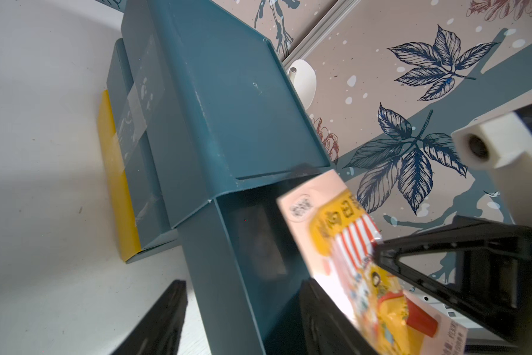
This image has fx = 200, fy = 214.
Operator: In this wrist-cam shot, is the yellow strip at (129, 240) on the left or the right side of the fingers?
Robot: Left
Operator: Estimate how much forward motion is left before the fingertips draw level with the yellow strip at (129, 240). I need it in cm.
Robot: 10.6 centimetres
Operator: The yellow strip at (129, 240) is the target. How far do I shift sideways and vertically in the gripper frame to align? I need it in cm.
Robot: 13.1 centimetres to the left, 7.7 centimetres down
